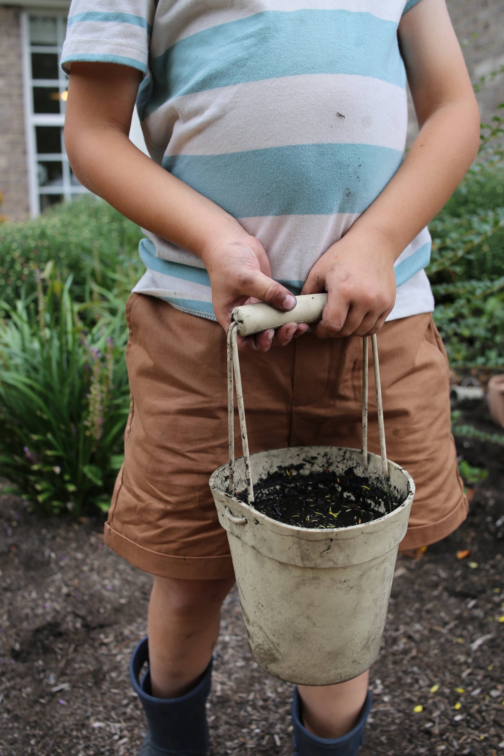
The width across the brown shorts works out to 11.6 in.
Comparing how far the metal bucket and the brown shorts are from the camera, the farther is the brown shorts.
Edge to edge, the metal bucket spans 5.4 in.
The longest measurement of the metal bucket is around 11.4 in.
